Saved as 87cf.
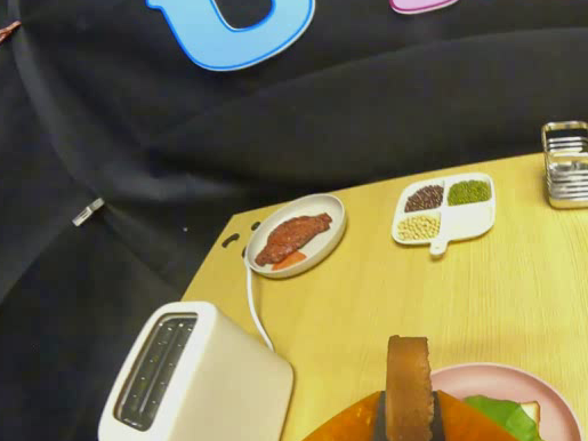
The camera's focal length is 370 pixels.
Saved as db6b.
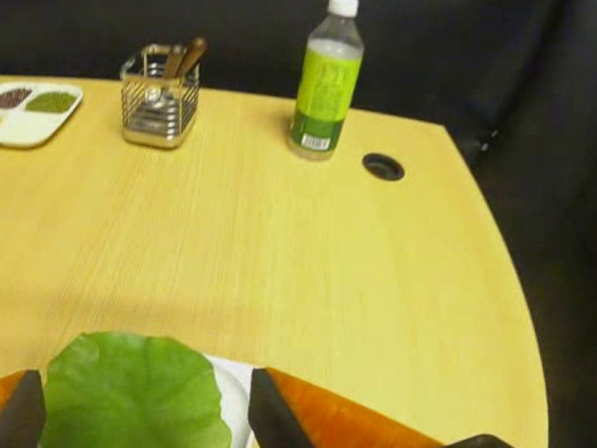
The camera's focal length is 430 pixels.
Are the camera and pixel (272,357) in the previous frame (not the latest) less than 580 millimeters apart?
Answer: yes
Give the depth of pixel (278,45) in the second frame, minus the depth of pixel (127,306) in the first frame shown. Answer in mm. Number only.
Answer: -350
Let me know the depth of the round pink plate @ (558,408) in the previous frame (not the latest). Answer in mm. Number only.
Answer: 228
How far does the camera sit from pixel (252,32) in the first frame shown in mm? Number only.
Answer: 609
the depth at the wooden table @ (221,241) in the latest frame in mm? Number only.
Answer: 400
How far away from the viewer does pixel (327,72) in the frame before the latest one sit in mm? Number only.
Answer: 627
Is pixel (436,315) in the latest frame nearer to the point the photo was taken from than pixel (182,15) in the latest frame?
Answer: yes
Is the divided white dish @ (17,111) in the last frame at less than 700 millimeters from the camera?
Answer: yes
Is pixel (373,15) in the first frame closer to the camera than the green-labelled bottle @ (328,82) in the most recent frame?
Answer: no
